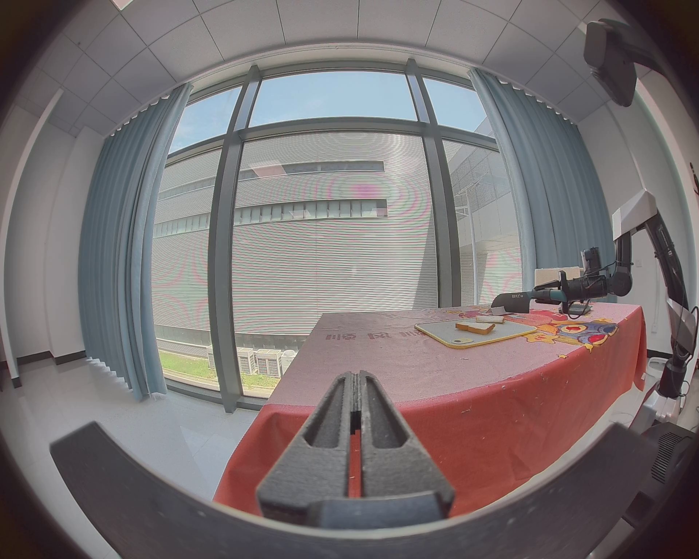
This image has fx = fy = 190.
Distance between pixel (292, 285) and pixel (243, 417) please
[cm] 101.7 centimeters.
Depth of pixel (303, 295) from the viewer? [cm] 122.8 centimeters.
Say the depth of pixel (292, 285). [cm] 122.7 centimeters.
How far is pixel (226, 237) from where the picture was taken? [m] 1.142 meters.
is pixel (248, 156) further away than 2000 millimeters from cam No.
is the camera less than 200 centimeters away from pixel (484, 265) Yes.
